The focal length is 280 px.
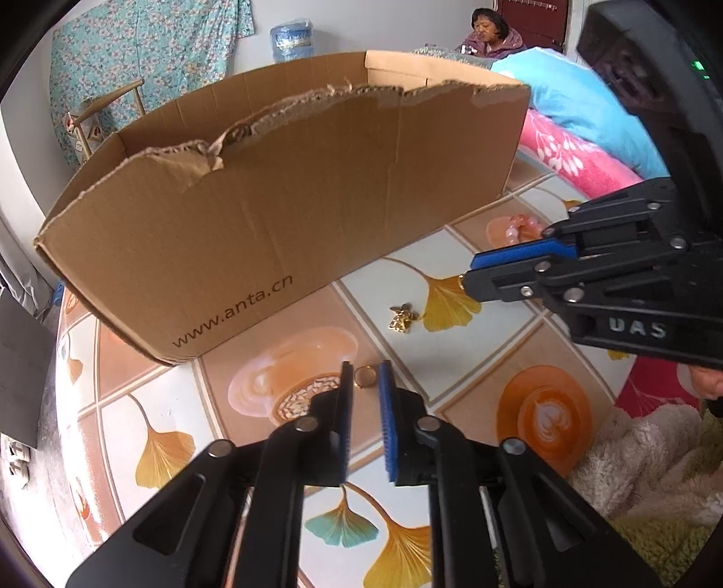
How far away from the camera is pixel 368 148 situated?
107 mm

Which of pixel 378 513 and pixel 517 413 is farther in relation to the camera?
pixel 517 413

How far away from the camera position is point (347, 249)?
152 mm

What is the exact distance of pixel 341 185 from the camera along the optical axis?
4.54 inches

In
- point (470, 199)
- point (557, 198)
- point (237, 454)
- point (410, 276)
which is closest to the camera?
point (237, 454)

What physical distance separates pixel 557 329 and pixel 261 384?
0.175 m

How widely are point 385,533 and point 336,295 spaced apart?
128 millimetres

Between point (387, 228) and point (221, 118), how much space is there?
0.219 m

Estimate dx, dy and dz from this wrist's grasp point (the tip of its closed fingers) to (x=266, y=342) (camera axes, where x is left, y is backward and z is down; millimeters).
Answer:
(52, -14, -14)

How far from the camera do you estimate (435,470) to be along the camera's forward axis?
6.4 centimetres

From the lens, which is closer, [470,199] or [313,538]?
[313,538]

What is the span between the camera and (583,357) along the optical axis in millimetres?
129

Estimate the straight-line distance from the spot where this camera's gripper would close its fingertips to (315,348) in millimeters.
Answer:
29

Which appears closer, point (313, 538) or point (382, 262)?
point (313, 538)

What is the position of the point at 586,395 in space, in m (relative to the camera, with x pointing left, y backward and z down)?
(-0.130, -0.115, 0.052)

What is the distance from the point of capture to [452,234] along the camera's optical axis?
0.188m

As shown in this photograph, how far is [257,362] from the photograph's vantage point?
0.138 metres

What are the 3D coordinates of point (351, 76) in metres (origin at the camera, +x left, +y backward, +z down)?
(0.011, -0.245, -0.268)

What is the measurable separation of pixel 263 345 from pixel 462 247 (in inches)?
5.62

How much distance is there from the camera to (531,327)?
14.3 cm

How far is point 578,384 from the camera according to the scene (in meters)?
0.120

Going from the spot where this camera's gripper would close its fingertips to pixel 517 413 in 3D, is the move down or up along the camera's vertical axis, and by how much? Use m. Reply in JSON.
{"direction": "down", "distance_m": 0.020}

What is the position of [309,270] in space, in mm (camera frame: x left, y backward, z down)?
(28, -146, -18)

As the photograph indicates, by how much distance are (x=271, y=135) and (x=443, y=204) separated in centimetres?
12.8

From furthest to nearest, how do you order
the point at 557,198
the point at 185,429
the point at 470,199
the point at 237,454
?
the point at 557,198
the point at 470,199
the point at 185,429
the point at 237,454

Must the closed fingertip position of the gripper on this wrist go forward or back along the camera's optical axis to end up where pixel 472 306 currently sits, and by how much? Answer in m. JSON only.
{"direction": "forward", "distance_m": 0.023}
